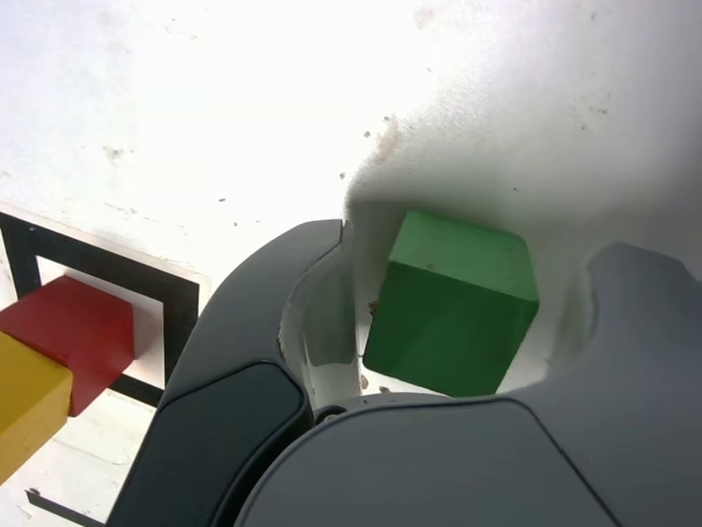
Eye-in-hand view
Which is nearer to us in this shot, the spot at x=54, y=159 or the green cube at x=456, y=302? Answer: green cube at x=456, y=302
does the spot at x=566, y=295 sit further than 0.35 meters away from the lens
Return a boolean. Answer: False
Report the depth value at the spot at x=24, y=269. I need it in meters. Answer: 0.21
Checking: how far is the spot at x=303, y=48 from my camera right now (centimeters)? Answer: 13
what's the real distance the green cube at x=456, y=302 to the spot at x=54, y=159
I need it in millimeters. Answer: 172
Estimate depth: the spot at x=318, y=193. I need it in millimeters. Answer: 152
